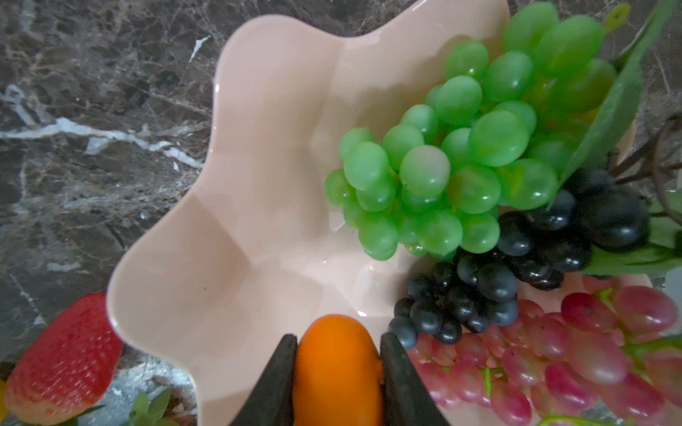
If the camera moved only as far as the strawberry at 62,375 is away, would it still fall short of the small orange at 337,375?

no

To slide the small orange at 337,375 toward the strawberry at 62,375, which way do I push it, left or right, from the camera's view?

left

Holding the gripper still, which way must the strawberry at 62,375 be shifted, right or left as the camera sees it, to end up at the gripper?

right

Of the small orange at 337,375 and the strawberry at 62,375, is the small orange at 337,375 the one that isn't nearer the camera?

no

